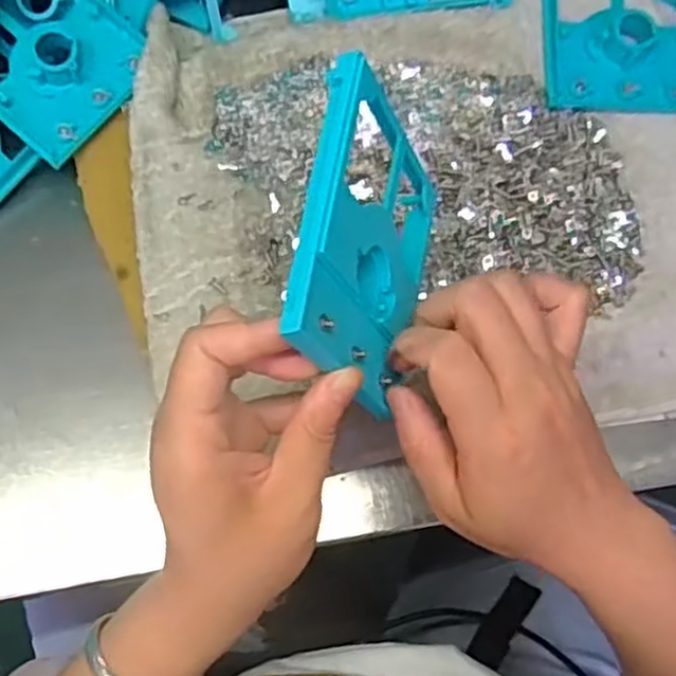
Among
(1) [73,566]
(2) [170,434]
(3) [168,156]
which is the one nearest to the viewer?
(2) [170,434]

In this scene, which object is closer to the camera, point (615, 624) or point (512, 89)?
point (615, 624)

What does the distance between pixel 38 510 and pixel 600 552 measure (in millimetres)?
302

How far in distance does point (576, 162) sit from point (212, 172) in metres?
0.220

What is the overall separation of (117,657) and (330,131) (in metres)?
0.221

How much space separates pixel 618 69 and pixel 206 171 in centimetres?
26.1

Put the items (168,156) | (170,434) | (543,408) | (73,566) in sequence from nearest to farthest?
1. (170,434)
2. (543,408)
3. (73,566)
4. (168,156)

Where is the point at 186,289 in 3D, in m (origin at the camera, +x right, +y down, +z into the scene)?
(-0.088, -0.026, 0.437)

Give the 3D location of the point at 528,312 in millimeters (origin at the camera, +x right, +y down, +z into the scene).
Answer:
(76, -9, 311)

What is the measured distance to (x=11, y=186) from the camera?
0.475 m

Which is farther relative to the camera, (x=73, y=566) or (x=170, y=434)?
(x=73, y=566)

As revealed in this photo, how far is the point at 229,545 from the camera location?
0.271 m

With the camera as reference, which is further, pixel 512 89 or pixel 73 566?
pixel 512 89

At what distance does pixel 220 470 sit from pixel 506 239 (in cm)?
26.5

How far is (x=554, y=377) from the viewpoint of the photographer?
1.018ft

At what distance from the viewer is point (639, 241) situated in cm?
47.0

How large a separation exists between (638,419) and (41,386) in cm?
35.3

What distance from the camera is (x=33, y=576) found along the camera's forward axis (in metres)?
0.411

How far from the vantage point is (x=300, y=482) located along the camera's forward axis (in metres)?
0.279

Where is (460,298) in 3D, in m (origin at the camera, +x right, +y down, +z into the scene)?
(0.048, -0.014, 0.304)

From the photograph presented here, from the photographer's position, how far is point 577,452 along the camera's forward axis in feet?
1.014

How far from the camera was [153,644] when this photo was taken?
287mm

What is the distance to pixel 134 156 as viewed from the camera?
45.5 cm
